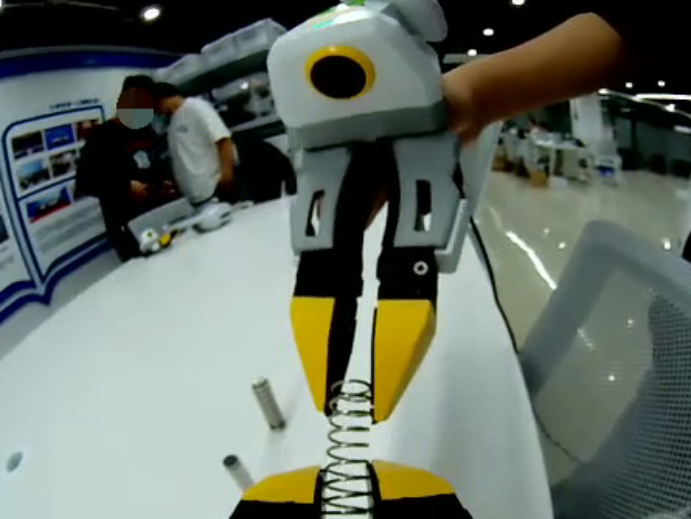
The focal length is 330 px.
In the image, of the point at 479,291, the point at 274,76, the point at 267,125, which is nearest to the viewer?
the point at 274,76

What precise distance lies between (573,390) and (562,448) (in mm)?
58

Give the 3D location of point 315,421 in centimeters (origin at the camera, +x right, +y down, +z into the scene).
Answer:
(-2.6, 14.4, 26.8)

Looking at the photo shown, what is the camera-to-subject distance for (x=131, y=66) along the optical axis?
7.037 feet

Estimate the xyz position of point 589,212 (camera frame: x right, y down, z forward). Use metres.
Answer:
(2.829, -0.680, 3.064)

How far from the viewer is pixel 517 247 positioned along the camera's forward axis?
7.962 feet

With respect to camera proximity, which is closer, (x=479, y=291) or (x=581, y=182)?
(x=479, y=291)

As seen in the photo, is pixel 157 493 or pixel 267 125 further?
pixel 267 125

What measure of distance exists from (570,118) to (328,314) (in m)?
6.606

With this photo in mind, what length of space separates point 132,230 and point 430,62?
1356mm

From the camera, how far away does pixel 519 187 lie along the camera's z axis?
171.95 inches

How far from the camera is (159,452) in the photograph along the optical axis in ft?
0.795

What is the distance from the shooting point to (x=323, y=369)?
0.400ft

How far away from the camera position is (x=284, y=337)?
0.408 m

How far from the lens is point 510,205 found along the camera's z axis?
3541 millimetres

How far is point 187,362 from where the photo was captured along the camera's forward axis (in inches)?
15.15

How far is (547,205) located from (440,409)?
4.025 metres

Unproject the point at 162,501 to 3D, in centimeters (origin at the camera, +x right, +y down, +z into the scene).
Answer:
(-15.7, 19.7, 19.0)

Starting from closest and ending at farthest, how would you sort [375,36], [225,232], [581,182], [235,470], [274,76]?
1. [375,36]
2. [274,76]
3. [235,470]
4. [225,232]
5. [581,182]

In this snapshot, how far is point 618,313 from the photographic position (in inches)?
8.28

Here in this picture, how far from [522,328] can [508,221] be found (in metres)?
1.879

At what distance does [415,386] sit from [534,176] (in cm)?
503.2

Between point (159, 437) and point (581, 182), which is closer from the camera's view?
point (159, 437)
